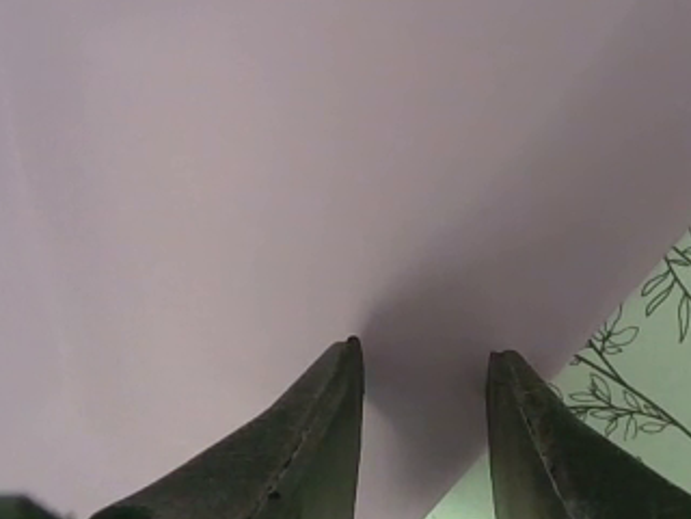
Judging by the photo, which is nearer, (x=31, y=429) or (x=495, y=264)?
(x=495, y=264)

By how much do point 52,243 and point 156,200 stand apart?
22mm

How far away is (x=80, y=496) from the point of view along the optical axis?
169 mm

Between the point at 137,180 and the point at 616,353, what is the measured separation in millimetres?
90

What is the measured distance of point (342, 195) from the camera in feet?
0.488

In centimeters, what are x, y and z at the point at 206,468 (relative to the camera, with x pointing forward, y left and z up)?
(9.3, 1.5, -2.2)

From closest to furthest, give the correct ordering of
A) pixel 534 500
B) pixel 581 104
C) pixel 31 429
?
pixel 534 500, pixel 581 104, pixel 31 429

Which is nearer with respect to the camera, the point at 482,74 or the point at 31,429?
the point at 482,74

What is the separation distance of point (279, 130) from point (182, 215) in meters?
0.024

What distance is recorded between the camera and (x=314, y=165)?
14.9 cm

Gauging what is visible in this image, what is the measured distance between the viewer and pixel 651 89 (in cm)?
13.6

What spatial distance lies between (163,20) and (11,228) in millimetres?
48

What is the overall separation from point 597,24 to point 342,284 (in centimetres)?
6.2

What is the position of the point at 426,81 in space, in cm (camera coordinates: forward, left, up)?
(14.3, -1.4, 3.0)

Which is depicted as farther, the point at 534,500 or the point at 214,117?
the point at 214,117

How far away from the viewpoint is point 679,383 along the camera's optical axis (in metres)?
0.142

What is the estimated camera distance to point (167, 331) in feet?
0.524

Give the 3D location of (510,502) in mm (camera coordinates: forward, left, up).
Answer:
(104, -21, -30)

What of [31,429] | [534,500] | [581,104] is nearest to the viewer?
[534,500]

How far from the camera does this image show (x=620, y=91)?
13.7 centimetres

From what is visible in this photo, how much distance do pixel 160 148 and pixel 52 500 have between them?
7.2 cm

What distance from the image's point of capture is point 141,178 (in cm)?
15.6

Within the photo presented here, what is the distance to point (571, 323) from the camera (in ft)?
0.475
